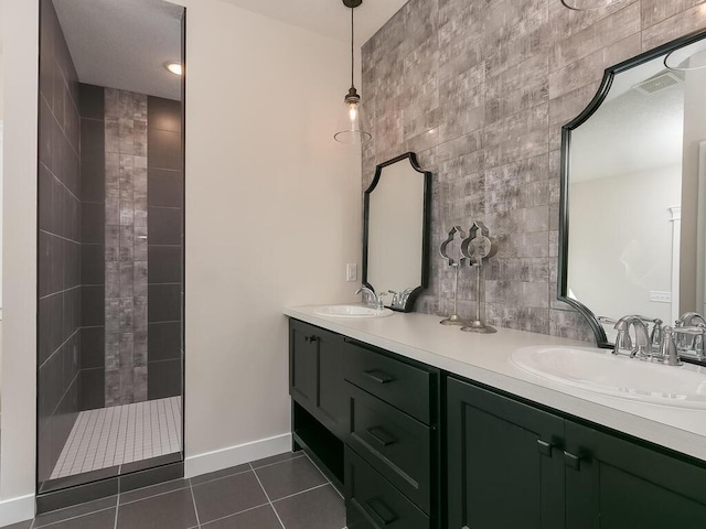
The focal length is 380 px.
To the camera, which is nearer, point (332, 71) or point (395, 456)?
point (395, 456)

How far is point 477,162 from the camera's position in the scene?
1.77 meters

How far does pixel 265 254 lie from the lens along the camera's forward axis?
2264mm

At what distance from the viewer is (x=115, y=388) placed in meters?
3.02

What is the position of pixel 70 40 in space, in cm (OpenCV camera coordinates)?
(-177, -141, 237)

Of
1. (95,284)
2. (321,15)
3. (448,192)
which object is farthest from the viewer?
(95,284)

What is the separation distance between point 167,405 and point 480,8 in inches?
135

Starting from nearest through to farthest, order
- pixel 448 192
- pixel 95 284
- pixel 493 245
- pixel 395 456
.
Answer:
1. pixel 395 456
2. pixel 493 245
3. pixel 448 192
4. pixel 95 284

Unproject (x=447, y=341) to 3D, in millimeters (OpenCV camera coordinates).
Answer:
(331, 269, 1326)

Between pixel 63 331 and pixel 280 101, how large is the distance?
189 cm

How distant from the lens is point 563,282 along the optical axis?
4.49 feet

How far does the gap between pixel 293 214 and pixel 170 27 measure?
4.34 feet

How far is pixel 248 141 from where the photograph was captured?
223 cm

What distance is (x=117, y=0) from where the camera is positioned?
203 centimetres

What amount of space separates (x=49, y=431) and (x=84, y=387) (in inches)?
44.3

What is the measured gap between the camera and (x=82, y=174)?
287cm

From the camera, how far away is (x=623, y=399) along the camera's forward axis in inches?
29.2

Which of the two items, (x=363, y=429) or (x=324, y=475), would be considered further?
(x=324, y=475)

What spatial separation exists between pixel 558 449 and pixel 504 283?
914mm

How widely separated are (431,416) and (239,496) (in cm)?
128

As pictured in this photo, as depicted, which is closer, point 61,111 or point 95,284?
point 61,111

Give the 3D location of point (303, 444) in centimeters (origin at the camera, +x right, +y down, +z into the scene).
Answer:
(-28, 104, 217)

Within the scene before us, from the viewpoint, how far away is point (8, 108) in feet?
5.53
